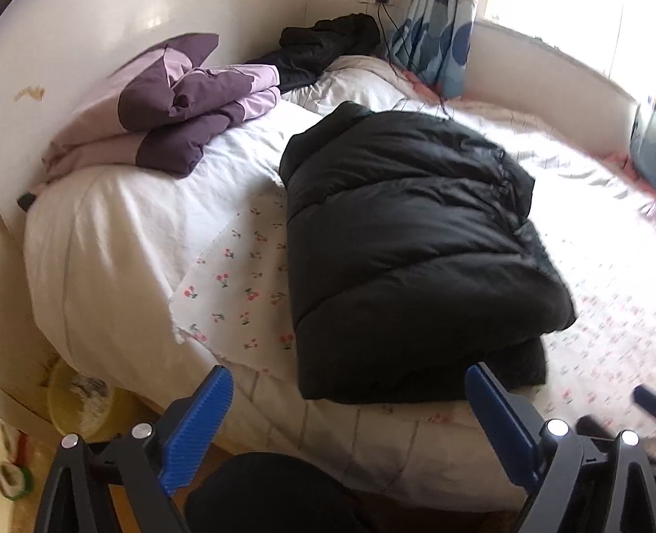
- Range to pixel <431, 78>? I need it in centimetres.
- Maybe 95.4 centimetres.
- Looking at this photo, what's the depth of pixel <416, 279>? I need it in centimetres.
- Somewhere near 18.1 centimetres.
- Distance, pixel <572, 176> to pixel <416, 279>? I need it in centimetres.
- Looks like 94.5 centimetres.
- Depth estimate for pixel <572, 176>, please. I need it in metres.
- About 0.686 metres from the camera.
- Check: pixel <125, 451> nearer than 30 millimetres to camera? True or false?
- false
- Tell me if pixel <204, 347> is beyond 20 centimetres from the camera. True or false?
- true
